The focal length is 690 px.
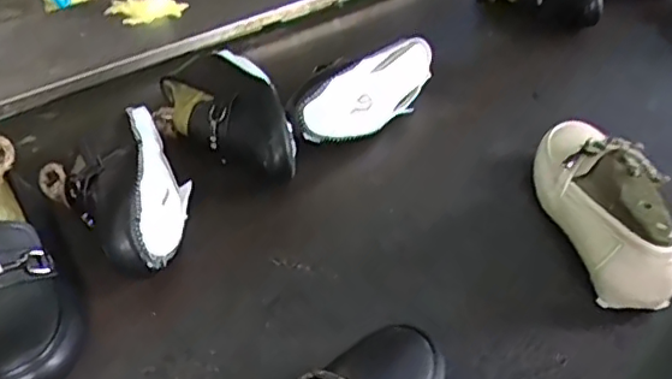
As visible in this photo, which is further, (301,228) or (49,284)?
(301,228)

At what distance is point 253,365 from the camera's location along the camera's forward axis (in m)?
0.514

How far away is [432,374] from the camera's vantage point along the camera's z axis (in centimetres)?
45.3

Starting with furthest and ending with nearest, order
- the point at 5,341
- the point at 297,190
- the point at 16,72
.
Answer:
the point at 16,72 > the point at 297,190 > the point at 5,341

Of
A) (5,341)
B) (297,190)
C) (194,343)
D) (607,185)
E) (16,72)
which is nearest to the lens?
(5,341)

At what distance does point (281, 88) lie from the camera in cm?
107.3

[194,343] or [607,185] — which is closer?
[194,343]

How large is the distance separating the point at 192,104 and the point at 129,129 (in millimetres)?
113

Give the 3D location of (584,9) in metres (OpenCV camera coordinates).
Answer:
(0.349, -0.253, 0.974)

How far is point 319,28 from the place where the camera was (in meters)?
1.091

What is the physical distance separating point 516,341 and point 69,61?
60.0 centimetres

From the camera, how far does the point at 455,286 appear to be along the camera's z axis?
1.962ft

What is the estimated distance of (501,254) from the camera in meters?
0.612

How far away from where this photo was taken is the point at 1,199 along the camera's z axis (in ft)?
1.755

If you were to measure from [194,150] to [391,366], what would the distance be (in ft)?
1.168

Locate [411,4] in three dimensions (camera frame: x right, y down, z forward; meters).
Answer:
(0.141, -0.344, 1.285)

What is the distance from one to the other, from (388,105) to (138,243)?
385 millimetres

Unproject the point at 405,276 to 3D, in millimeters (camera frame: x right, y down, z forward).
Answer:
(61, 76, 607)

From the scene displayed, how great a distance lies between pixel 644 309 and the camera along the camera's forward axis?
556mm

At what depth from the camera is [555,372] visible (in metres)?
0.512

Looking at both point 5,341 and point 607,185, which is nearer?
point 5,341

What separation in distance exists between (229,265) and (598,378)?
0.301m

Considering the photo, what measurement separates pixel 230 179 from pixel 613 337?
0.380 metres
